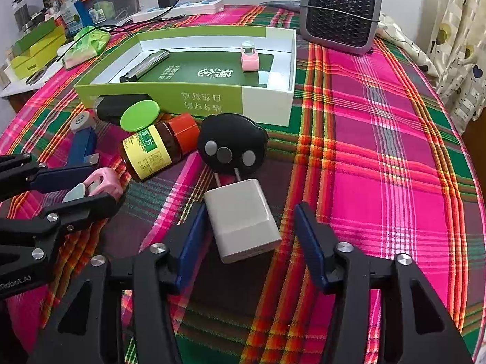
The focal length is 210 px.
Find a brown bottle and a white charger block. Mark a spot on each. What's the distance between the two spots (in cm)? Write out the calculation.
Brown bottle: pixel (159, 145), depth ~ 12.6 cm
White charger block: pixel (245, 229), depth ~ 10.1 cm
Gap in the image plane ~ 6.9 cm
Depth gap = 12.6 - 10.1 = 2.5 cm
Total distance = sqrt(gap in the image plane**2 + depth gap**2) = sqrt(6.9**2 + 2.5**2) = 7.3 cm
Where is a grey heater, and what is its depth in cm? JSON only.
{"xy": [340, 1], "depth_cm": 21.2}
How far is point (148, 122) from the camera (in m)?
0.137
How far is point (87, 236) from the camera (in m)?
0.110
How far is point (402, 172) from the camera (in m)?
0.139
